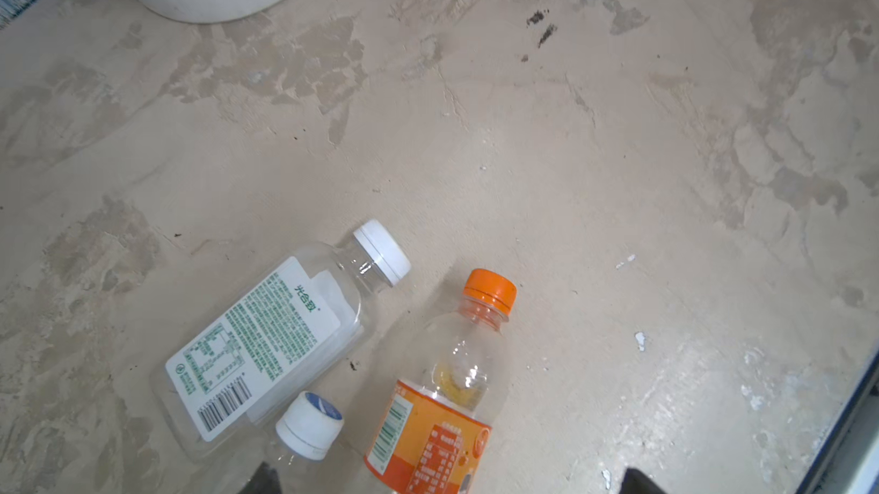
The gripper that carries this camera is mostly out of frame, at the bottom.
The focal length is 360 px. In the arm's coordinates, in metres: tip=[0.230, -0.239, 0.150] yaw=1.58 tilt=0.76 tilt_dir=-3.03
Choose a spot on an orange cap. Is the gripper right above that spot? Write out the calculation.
Orange cap: at (488, 286)
Spot straight below the gripper: (462, 445)
Offset right in the image ≈ 0.015 m
Offset up in the image ≈ 0.076 m
Image right, in the arm's axes = (cos(yaw), sin(yaw)) = (cos(1.58), sin(1.58)) = (-0.009, 1.000)
Image up, in the arm's axes = (-sin(yaw), cos(yaw)) = (-1.000, -0.009)
Move = offset right * image right + offset up * image up = 0.015 * (-0.009, 1.000) + 0.076 * (-1.000, -0.009) = (-0.076, 0.014) m
Target = tip + move = (0.230, -0.239) + (-0.076, 0.014) = (0.154, -0.225) m
Distance to move = sqrt((-0.076)^2 + 0.014^2) = 0.077 m
Lined up (within 0.02 m)? 0.077 >= 0.02, so no
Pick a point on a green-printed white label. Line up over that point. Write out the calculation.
Green-printed white label: at (277, 324)
Spot straight below the gripper: (462, 445)
Offset right in the image ≈ -0.105 m
Offset up in the image ≈ 0.058 m
Image right, in the arm's axes = (cos(yaw), sin(yaw)) = (cos(1.58), sin(1.58)) = (-0.009, 1.000)
Image up, in the arm's axes = (-sin(yaw), cos(yaw)) = (-1.000, -0.009)
Move = offset right * image right + offset up * image up = -0.105 * (-0.009, 1.000) + 0.058 * (-1.000, -0.009) = (-0.057, -0.106) m
Target = tip + move = (0.230, -0.239) + (-0.057, -0.106) = (0.173, -0.345) m
Distance to move = sqrt((-0.057)^2 + (-0.106)^2) = 0.120 m
Lined up already (within 0.02 m)? 0.120 >= 0.02, so no
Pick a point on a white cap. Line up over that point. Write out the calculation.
White cap: at (374, 237)
Spot straight below the gripper: (462, 445)
Offset right in the image ≈ -0.051 m
Offset up in the image ≈ 0.105 m
Image right, in the arm's axes = (cos(yaw), sin(yaw)) = (cos(1.58), sin(1.58)) = (-0.009, 1.000)
Image up, in the arm's axes = (-sin(yaw), cos(yaw)) = (-1.000, -0.009)
Move = offset right * image right + offset up * image up = -0.051 * (-0.009, 1.000) + 0.105 * (-1.000, -0.009) = (-0.105, -0.052) m
Target = tip + move = (0.230, -0.239) + (-0.105, -0.052) = (0.125, -0.291) m
Distance to move = sqrt((-0.105)^2 + (-0.052)^2) = 0.117 m
Lined up already (within 0.02 m)? 0.117 >= 0.02, so no
